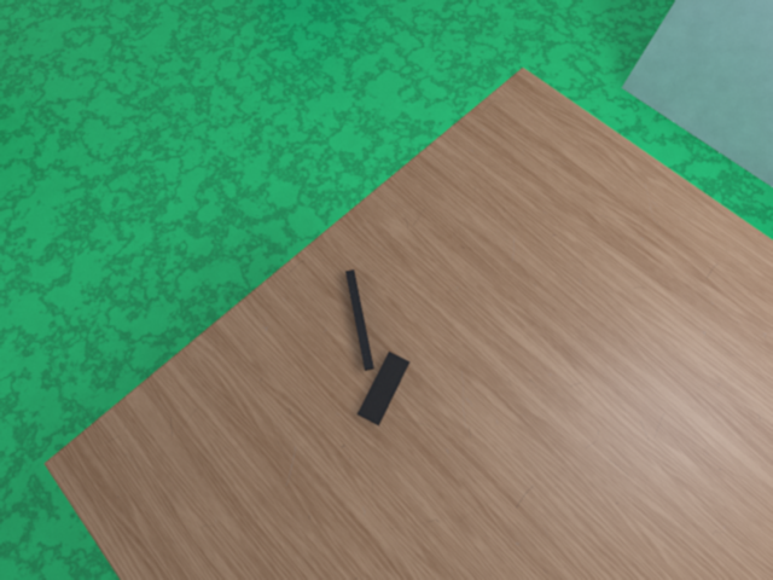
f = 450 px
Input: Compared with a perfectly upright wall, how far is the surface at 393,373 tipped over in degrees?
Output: About 90 degrees
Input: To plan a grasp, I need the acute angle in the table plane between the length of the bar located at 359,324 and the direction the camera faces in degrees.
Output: About 12 degrees
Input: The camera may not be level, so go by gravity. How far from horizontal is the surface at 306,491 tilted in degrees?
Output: About 0 degrees
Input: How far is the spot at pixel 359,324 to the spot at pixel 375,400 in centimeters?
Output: About 7 centimeters
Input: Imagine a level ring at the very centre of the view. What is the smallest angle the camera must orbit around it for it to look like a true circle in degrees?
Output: About 21 degrees
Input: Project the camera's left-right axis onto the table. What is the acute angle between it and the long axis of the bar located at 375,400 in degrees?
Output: About 63 degrees
